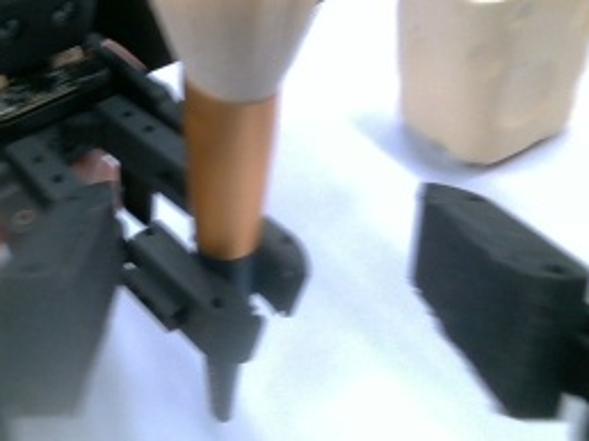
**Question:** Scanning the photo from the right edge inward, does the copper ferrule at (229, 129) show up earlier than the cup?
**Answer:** no

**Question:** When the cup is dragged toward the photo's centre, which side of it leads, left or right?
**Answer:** left

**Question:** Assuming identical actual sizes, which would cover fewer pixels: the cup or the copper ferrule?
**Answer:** the cup

